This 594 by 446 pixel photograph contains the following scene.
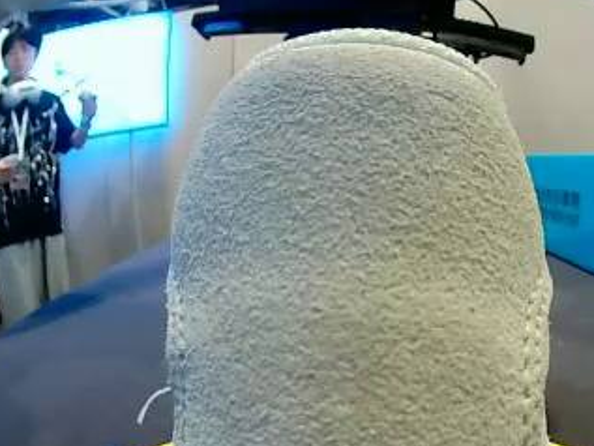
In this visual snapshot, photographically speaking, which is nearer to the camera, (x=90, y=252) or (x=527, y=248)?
(x=527, y=248)

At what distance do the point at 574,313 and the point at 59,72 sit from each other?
95.14 inches

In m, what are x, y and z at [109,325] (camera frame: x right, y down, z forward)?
(-0.169, 0.082, 0.313)

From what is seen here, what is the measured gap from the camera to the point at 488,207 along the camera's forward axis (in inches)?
2.31

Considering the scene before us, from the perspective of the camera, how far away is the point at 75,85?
1830 mm

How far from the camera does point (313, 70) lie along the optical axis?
67mm

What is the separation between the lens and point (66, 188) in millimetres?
2011

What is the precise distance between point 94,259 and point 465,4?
2318mm

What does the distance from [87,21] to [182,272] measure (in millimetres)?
2526

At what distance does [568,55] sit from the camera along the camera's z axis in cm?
146.4

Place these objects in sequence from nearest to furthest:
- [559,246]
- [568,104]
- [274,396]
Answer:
[274,396], [559,246], [568,104]

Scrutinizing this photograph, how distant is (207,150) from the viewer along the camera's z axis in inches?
2.82

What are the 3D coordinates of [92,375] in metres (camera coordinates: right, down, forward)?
(-0.139, 0.092, 0.222)

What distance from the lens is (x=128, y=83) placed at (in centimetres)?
187.1

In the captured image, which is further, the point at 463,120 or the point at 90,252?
the point at 90,252

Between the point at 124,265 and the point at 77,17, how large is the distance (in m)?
2.345

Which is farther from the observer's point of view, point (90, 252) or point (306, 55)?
point (90, 252)

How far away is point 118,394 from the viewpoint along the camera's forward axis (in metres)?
0.198

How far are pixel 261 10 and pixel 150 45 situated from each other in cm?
208.6

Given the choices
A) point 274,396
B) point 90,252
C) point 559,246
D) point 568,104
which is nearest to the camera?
point 274,396

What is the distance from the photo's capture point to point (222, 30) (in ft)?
0.500

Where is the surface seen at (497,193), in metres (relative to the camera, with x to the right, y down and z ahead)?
(0.033, -0.006, 0.059)
